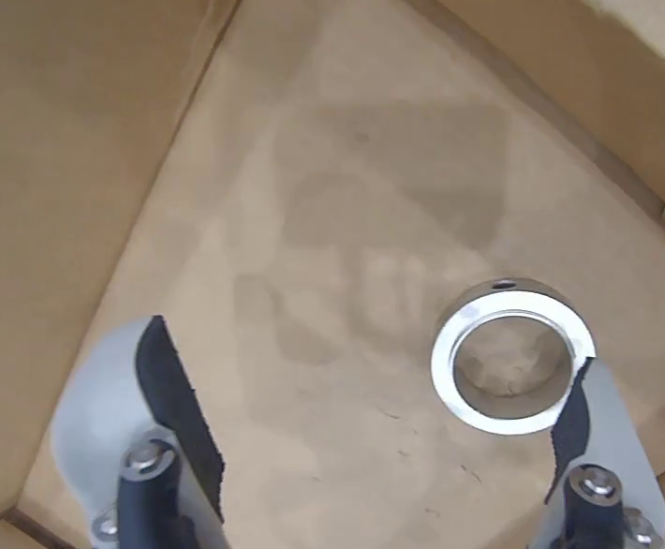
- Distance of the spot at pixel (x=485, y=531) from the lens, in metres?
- Roughly 0.160 metres from the viewpoint.
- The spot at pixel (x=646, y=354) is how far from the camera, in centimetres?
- Roughly 13.0 centimetres.
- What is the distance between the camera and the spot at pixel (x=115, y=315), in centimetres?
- I'd say 17.9 centimetres.
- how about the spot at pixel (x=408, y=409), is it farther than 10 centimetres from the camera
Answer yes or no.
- Yes
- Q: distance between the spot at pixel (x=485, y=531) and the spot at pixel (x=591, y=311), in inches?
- Around 3.8 inches, point to point.
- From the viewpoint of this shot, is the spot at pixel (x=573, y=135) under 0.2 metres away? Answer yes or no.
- Yes
